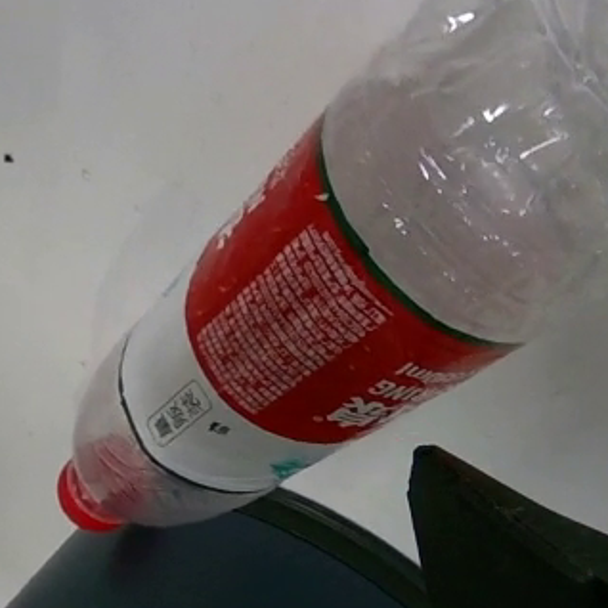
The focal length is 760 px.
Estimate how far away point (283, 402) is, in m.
0.160
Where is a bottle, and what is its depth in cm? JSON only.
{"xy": [521, 146], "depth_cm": 11.1}
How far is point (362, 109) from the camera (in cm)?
12.8
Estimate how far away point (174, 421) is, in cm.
18.3
